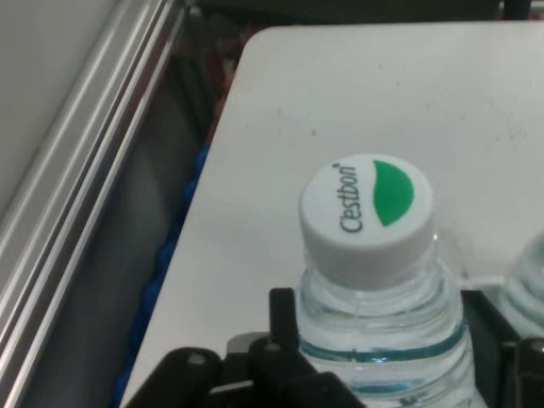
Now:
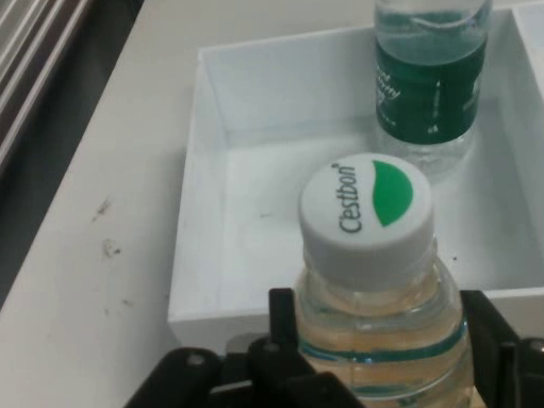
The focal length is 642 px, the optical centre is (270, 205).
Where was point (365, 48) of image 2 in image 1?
hidden
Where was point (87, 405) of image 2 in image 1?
out of view
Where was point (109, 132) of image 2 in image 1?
[173, 336]
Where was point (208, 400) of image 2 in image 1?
on the gripper
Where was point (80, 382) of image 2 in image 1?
out of view
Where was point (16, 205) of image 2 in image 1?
[63, 340]
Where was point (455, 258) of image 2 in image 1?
out of view
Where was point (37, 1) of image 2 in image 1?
[89, 130]
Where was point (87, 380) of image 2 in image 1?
out of view
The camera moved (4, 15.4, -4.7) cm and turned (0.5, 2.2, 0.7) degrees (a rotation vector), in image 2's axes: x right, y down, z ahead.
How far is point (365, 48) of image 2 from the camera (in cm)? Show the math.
Match in image 1: hidden, so can't triangulate
Depth by eye ≈ 41.1 cm
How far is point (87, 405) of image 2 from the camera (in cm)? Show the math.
Match in image 1: out of view, so can't triangulate
Depth by eye ≈ 36.5 cm
